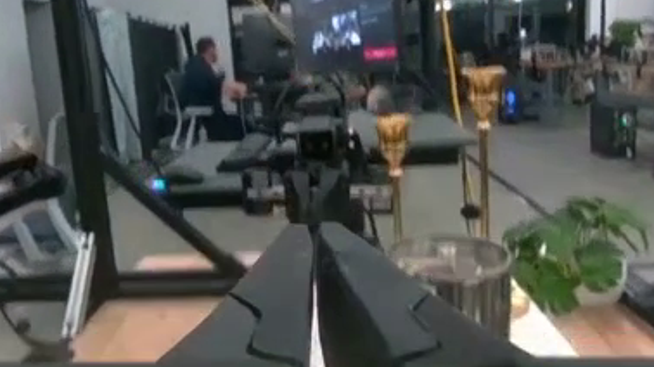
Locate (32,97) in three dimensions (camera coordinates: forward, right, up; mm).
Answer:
(5185, -2910, 841)

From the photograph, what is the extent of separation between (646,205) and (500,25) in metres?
2.345

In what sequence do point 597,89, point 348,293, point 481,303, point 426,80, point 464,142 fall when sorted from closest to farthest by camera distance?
point 348,293
point 481,303
point 464,142
point 426,80
point 597,89

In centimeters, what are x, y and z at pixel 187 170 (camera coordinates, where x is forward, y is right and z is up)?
(131.6, -33.5, 3.1)

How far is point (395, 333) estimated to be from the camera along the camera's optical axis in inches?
2.64

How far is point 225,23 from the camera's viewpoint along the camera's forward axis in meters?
5.130

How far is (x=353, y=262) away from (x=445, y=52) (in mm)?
1551

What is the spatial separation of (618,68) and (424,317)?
5.228 metres

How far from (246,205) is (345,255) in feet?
1.979

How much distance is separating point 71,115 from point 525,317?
619 millimetres

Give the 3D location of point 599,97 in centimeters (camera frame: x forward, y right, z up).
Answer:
(472.5, 217.8, 69.9)

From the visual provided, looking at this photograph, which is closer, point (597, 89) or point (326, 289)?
point (326, 289)

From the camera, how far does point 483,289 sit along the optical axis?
12.78 inches

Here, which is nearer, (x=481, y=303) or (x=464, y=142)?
(x=481, y=303)

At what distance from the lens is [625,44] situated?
183.67 inches

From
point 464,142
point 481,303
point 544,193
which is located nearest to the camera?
point 481,303

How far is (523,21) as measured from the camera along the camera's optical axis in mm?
5278

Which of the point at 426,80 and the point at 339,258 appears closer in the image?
the point at 339,258

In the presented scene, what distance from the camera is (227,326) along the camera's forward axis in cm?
6.5

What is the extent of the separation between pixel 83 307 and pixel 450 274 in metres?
0.615

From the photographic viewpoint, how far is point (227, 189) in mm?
1237

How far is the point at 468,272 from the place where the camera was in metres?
0.329

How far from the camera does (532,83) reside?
5.372 metres
